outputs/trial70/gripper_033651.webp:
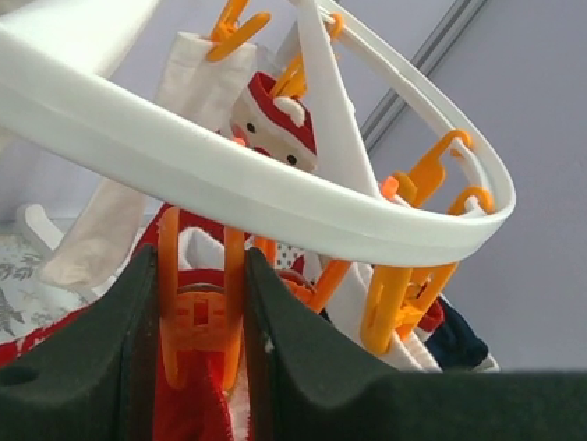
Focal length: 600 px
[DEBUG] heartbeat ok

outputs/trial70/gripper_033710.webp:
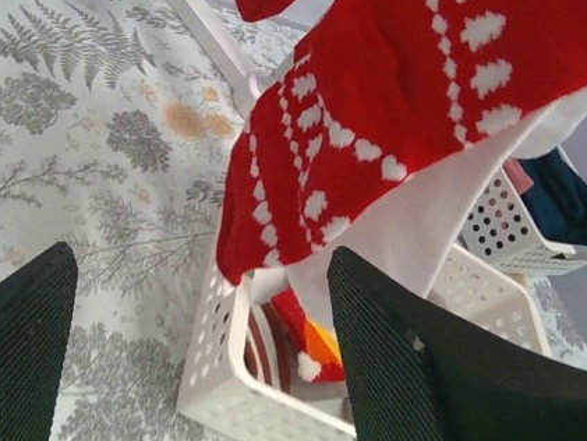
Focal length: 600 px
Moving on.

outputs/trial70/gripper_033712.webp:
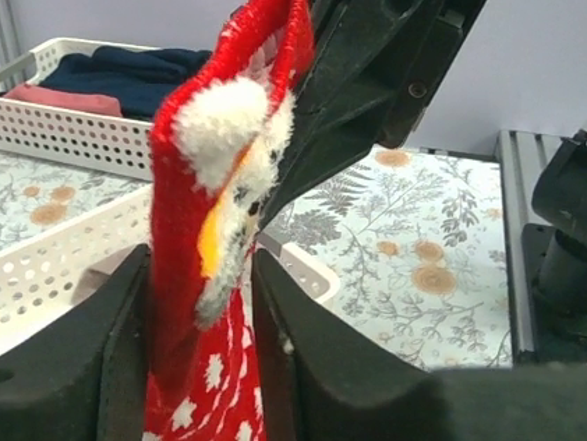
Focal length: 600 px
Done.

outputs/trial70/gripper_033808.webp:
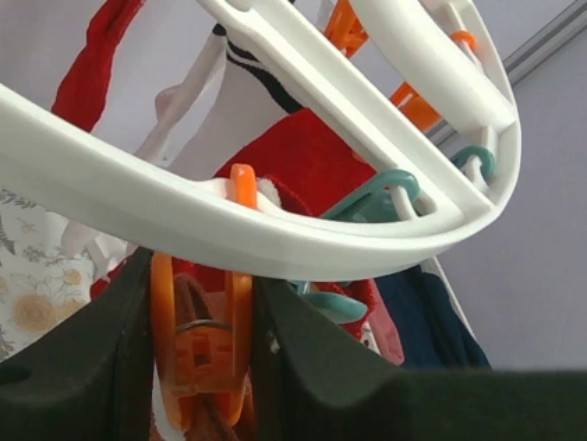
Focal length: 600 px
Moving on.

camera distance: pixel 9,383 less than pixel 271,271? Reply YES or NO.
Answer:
YES
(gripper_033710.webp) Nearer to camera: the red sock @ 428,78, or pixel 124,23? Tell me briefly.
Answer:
It looks like the red sock @ 428,78 is nearer.
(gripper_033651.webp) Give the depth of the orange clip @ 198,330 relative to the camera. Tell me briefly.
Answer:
The camera is 5.7 inches from the orange clip @ 198,330.
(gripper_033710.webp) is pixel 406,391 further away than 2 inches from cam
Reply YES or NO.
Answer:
YES
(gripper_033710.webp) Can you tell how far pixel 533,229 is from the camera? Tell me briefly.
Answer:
25.8 inches.
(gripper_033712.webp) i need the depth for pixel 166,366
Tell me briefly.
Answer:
Somewhere near 5.4 inches.
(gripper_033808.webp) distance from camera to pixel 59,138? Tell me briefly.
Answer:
Pixel 59,138 sits about 2.8 inches away.
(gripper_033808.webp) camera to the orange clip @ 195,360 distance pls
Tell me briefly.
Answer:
Its depth is about 5.0 inches.
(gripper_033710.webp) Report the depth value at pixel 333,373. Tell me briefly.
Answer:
Pixel 333,373 sits about 16.8 inches away.
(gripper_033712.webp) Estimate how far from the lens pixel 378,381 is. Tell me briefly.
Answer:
I'd estimate 2.9 inches.
